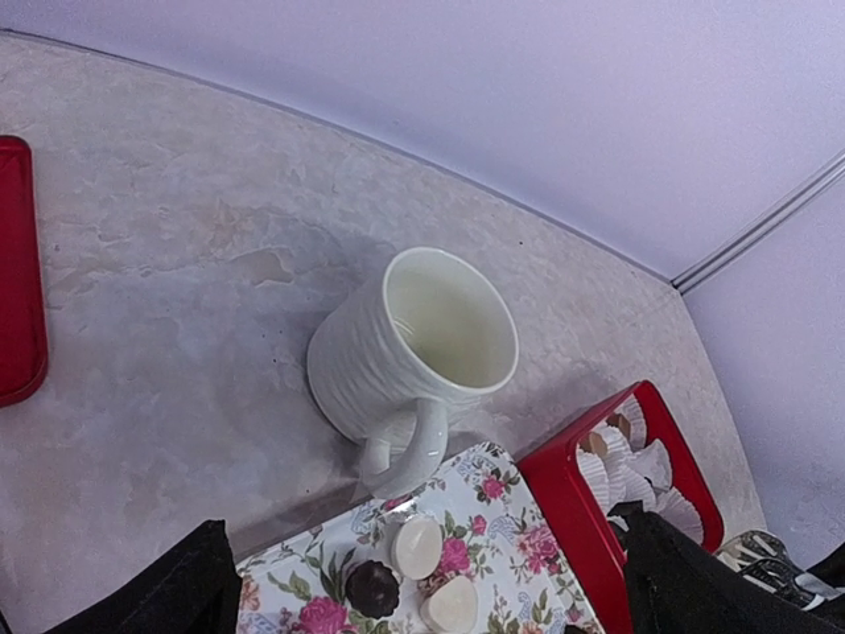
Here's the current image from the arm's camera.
(1) what's the forward distance to the white mug @ 365,375 from the fingertips along the approach axis
Reply in plain English.
Solution: Estimated 131 mm.
(2) Figure out the distance from the fingertips to the floral tray @ 499,542. Reply in plain English.
Solution: 215 mm away.
(3) Would you need to slide right to line up with the white mug @ 365,375?
Solution: nope
